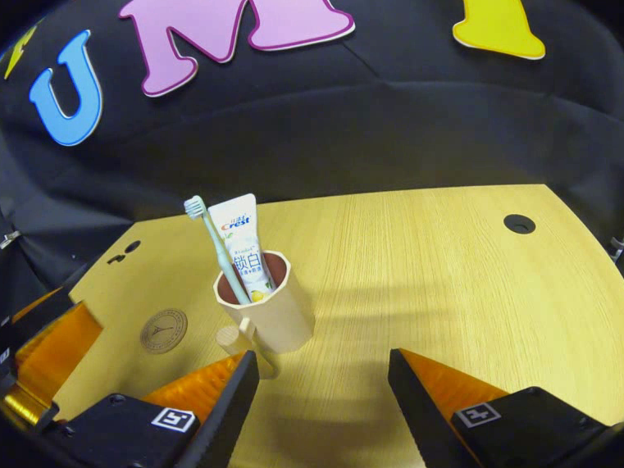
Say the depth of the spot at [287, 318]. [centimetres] Roughly 22.1 centimetres.
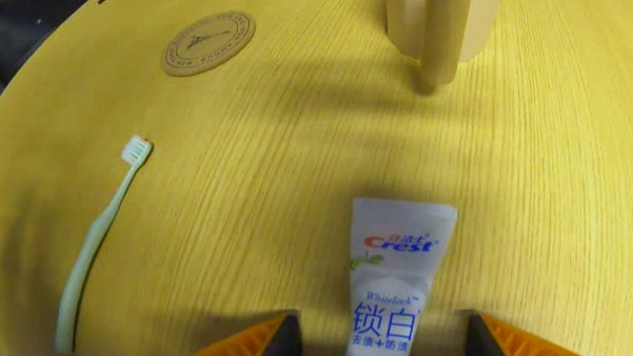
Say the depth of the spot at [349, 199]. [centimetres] Roughly 17.8 centimetres.
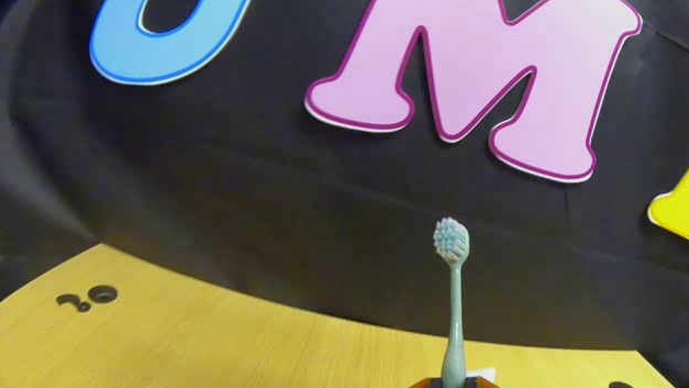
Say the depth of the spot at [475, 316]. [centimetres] Roughly 46.6 centimetres.
